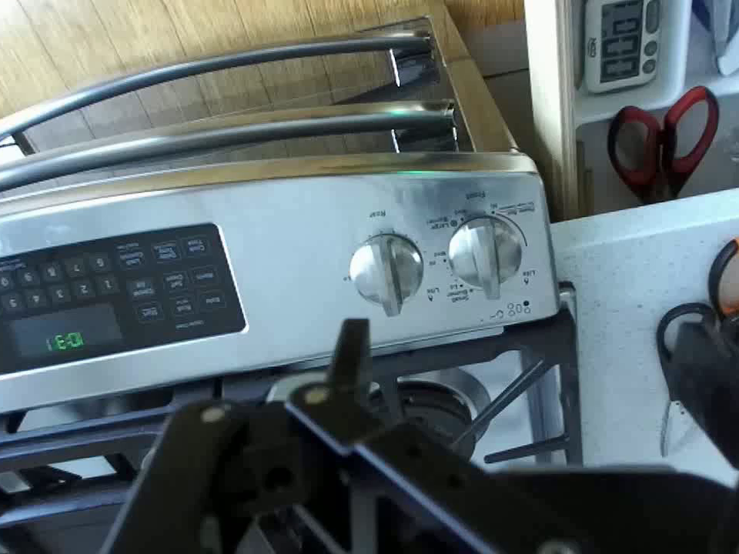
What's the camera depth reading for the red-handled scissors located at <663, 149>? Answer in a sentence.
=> The distance between the lens and the red-handled scissors located at <663, 149> is 47.5 cm.
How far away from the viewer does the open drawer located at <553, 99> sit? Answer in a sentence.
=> The open drawer located at <553, 99> sits 43.3 cm from the camera.
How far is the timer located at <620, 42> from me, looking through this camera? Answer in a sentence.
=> Measured from the camera, the timer located at <620, 42> is 45.2 cm away.
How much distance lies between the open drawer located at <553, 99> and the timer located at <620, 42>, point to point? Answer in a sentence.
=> The open drawer located at <553, 99> and the timer located at <620, 42> are 8.6 cm apart.
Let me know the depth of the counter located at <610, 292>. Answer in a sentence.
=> In this image, the depth of the counter located at <610, 292> is roughly 42.7 cm.
